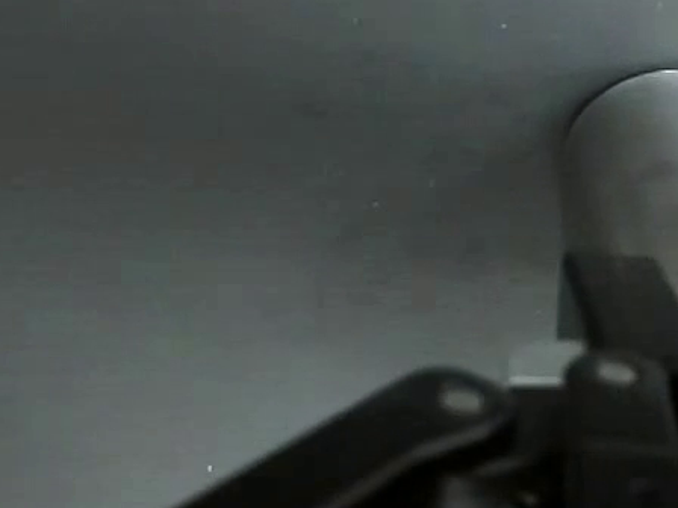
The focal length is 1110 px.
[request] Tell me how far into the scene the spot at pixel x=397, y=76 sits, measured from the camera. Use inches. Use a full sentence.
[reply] Looking through the camera, the spot at pixel x=397, y=76 is about 19.4 in away.
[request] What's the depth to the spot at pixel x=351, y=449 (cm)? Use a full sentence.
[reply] From where the picture was taken, the spot at pixel x=351, y=449 is about 11.2 cm away.
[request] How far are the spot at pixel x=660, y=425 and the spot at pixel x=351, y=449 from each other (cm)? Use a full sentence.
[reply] The spot at pixel x=351, y=449 lies at a distance from the spot at pixel x=660, y=425 of about 3.3 cm.
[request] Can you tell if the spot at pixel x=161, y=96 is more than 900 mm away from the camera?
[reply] nope
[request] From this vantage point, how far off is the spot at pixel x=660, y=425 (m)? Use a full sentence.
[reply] The range from the camera to the spot at pixel x=660, y=425 is 0.116 m.
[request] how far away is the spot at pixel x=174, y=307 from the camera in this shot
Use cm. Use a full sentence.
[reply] Along the camera's viewing axis, the spot at pixel x=174, y=307 is 56.9 cm out.
